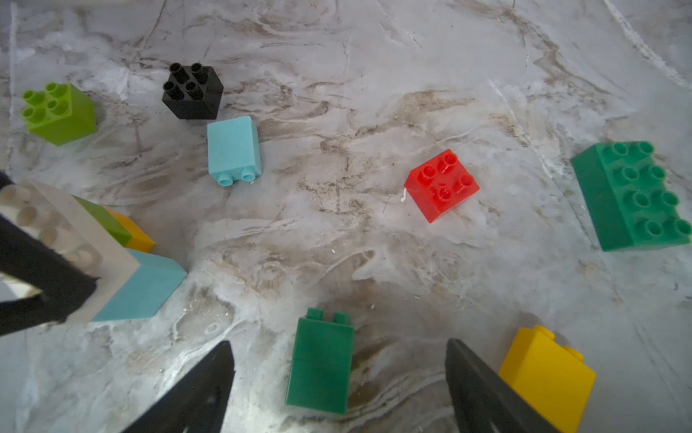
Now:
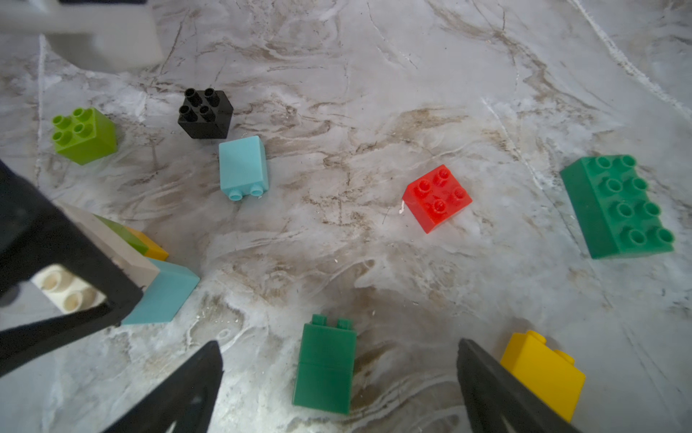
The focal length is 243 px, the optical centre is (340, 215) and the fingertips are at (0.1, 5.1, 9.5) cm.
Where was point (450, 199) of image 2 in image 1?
[455, 186]
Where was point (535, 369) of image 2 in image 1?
[543, 366]
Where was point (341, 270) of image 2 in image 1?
[338, 261]
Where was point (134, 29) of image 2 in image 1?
out of view
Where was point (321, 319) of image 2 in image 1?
[317, 313]
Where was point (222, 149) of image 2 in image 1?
[211, 130]
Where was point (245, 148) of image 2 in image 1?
[236, 130]
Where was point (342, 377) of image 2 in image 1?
[338, 374]
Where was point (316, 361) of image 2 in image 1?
[311, 358]
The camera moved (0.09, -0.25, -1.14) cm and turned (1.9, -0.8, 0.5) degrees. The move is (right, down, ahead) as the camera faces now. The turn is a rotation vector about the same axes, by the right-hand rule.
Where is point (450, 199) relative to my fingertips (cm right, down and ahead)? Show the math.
Match in image 1: (455, 186)
Lens distortion: small
Corrected for the turn = (455, 186) rotated by (-1.9, 0.8, -0.5) degrees = (459, 193)
Parallax in x = 459 - 450 = 9 px, too small to triangulate
Depth ≈ 16.1 cm
Right of the camera = (x - centre x) × depth / focal length = (450 - 340) × 16.1 / 243 = 7.3 cm
Down from the camera = (y - centre y) × depth / focal length = (199 - 215) × 16.1 / 243 = -1.1 cm
Offset = (right, down, depth) - fingertips = (7.3, -1.1, 16.1) - (0.1, 5.1, 9.5) = (7.2, -6.2, 6.6) cm
Between the fingers? no
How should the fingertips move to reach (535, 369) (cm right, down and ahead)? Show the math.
Match in image 1: (543, 366)
Lens distortion: small
Corrected for the turn = (543, 366) rotated by (-1.9, 0.8, -0.5) degrees = (555, 377)
Parallax in x = 555 - 535 = 20 px
Pixels from centre = 555 - 340 = 215 px
Depth = (focal length × move right - pixels from centre × move ahead) / parallax = (243 × 0.09 - 215 × (-1.14)) / 20 = (21.87 - (-245.1)) / 20 = 266.97 / 20 = 13.3 cm
Right of the camera ≈ 10.7 cm
Down from the camera ≈ 7.9 cm
Offset = (right, down, depth) - fingertips = (10.7, 7.9, 13.3) - (0.1, 5.1, 9.5) = (10.6, 2.8, 3.8) cm
Between the fingers? no
